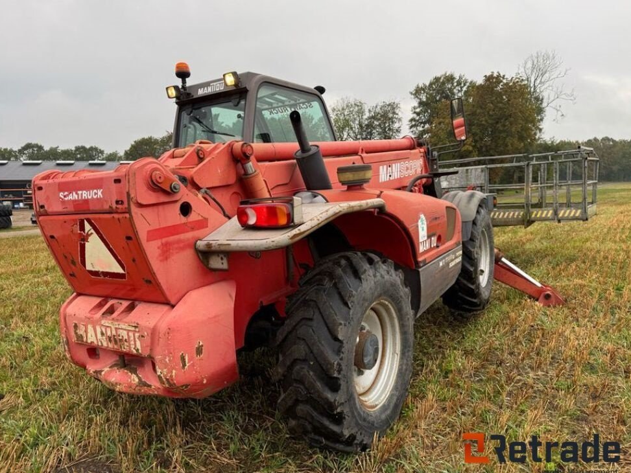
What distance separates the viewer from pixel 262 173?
8.06 ft

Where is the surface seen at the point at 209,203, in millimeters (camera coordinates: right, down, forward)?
(-510, -161, 2151)

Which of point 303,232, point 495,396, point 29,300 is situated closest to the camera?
point 303,232

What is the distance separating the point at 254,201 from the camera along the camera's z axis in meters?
2.01

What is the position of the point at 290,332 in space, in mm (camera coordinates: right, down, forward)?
(-117, 441, 2051)

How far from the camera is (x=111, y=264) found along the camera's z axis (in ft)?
6.51

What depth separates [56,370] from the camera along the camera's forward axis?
3.24 metres

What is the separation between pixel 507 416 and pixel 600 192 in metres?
39.0

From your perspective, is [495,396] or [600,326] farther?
[600,326]

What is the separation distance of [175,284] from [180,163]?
631 millimetres

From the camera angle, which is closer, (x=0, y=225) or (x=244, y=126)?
(x=244, y=126)

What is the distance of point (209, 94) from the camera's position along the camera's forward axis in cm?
343

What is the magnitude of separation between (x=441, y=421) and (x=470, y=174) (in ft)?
18.0

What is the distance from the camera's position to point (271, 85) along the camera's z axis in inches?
131

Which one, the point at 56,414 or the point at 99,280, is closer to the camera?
the point at 99,280

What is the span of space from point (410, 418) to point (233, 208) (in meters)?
1.50

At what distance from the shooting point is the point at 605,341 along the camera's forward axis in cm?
329

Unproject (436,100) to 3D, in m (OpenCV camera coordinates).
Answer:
(13.09, -14.76, 48.39)

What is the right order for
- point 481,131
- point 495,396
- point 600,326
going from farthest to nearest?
point 481,131 > point 600,326 > point 495,396

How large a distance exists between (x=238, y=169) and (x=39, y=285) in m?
5.66

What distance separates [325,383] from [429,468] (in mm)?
646

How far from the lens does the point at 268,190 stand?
7.88 feet

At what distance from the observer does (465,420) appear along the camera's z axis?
2395 millimetres
